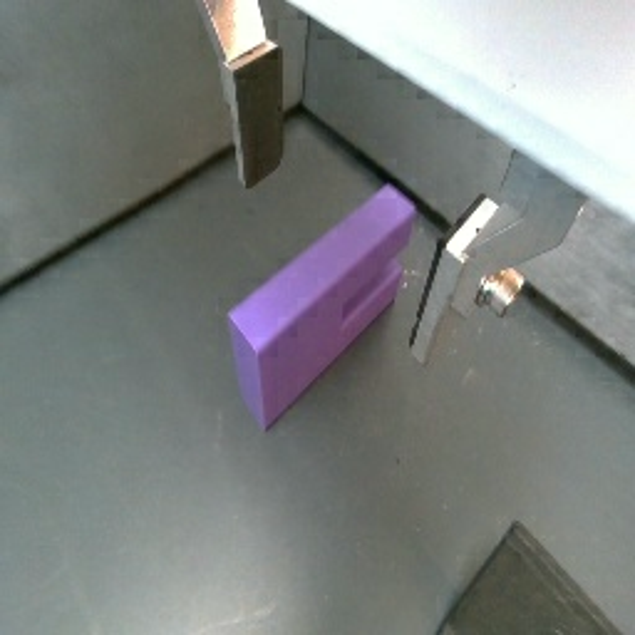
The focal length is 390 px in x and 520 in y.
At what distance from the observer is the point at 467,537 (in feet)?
0.560

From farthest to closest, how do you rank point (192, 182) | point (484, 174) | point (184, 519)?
point (192, 182) > point (484, 174) > point (184, 519)

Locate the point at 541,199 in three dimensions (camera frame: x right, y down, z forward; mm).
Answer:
(55, -21, 91)

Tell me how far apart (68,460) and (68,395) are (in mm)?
27

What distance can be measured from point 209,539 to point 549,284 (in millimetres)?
212

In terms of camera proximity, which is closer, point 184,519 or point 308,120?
point 184,519

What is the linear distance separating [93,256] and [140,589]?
157mm

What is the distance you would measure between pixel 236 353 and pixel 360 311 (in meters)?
0.069

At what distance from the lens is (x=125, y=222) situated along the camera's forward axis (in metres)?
0.258

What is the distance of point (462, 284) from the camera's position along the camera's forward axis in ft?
0.353

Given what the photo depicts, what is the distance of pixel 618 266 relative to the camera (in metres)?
0.210

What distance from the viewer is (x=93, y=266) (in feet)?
0.783

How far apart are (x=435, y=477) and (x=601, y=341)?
116 mm

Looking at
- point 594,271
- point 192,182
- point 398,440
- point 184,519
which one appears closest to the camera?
point 184,519

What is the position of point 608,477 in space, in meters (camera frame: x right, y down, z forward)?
(0.144, 0.057, 0.186)

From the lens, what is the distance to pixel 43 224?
0.753 feet

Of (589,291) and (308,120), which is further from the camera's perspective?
(308,120)

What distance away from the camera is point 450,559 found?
16.6cm

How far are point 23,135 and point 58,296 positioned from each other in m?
0.072

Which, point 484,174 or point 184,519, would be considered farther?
point 484,174

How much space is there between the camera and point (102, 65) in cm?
24.2

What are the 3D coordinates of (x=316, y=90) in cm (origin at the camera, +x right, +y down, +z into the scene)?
(0.5, -14.1, 31.6)

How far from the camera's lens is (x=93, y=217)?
243mm
